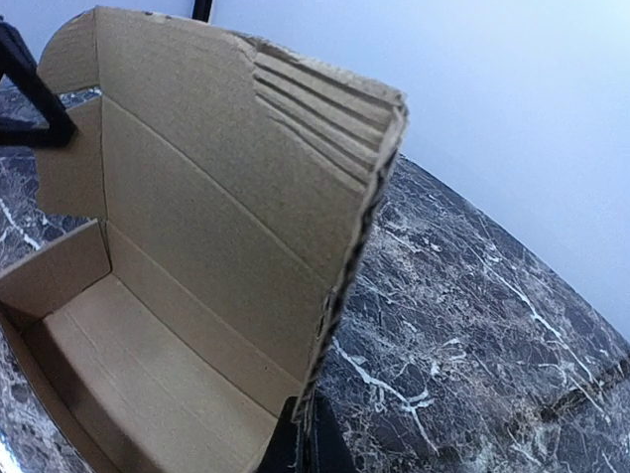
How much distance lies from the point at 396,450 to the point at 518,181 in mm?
449

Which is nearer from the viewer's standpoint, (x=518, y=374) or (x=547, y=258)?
(x=518, y=374)

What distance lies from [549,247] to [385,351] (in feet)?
1.33

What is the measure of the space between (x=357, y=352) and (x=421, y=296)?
0.341 feet

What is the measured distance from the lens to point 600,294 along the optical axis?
1.488 feet

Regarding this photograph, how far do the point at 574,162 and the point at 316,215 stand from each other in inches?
20.21

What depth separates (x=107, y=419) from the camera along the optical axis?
16.2 centimetres

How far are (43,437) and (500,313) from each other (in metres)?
0.45

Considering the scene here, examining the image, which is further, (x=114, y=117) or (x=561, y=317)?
(x=561, y=317)

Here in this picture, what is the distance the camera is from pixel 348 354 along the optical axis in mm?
262

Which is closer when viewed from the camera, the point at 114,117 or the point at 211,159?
the point at 211,159

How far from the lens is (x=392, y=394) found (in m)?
0.25

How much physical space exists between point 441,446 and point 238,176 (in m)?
0.25

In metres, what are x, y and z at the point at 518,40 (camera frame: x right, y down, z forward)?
(0.299, -0.285, 0.379)

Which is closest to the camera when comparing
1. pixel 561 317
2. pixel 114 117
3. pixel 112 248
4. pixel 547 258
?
pixel 114 117

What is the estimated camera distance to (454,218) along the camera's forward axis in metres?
0.46

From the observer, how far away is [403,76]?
0.51 metres

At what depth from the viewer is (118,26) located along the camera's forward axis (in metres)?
0.12

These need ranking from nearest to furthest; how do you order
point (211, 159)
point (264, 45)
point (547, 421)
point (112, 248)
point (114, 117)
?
point (264, 45) < point (211, 159) < point (114, 117) < point (112, 248) < point (547, 421)

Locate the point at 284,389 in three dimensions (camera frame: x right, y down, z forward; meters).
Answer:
(-0.016, 0.082, 0.169)

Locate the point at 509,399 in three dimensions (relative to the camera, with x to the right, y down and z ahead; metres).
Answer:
(0.194, 0.161, 0.273)

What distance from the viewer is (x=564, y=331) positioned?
0.37 metres

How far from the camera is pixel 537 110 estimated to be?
1.352 feet
